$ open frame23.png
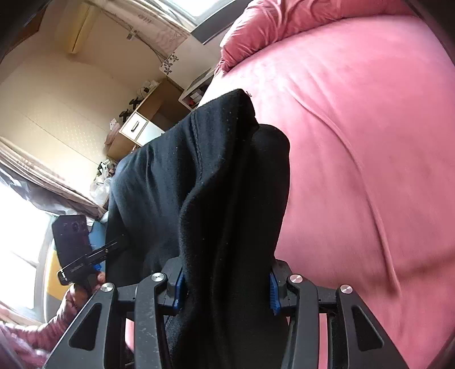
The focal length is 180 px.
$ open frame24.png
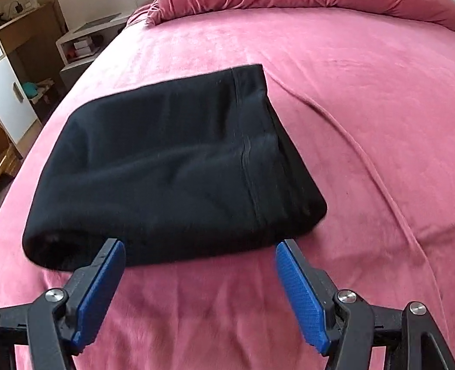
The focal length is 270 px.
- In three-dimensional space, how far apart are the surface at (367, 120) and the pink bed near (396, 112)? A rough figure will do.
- 0.07 meters.
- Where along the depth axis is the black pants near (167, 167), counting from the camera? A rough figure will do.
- 0.22 meters.
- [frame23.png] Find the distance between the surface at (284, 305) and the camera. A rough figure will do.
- 0.06 meters.
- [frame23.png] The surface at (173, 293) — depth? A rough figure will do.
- 0.07 meters.
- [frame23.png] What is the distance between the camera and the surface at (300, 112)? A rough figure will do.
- 0.26 meters.
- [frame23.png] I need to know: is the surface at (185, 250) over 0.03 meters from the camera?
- Yes.
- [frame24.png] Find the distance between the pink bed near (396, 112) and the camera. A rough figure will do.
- 0.34 meters.
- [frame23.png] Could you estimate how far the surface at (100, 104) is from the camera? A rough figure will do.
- 1.43 meters.
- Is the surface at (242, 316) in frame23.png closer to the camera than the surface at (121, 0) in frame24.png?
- Yes.
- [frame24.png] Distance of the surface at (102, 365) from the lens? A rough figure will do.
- 0.17 meters.
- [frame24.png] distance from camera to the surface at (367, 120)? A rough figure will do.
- 0.33 meters.
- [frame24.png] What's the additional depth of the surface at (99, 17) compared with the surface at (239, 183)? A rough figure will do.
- 1.17 meters.
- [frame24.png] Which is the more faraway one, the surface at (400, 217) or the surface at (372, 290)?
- The surface at (400, 217).
